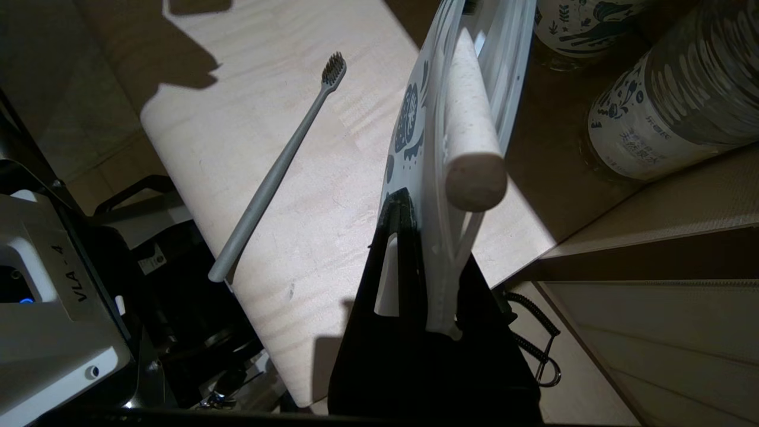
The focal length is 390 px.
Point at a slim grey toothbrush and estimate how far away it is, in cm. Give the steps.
Location: (333, 73)
Endpoints: (215, 281), (342, 57)
Size in pixels = sqrt((342 - 215)^2 + (281 - 57)^2) = 257 px
Physical size ≈ 17.9 cm
Distance from the camera = focal length * physical size / size in pixels = 390 * 17.9 / 257 = 27.2 cm
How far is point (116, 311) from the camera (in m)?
0.371
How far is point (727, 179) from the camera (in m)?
0.170
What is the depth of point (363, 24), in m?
0.293
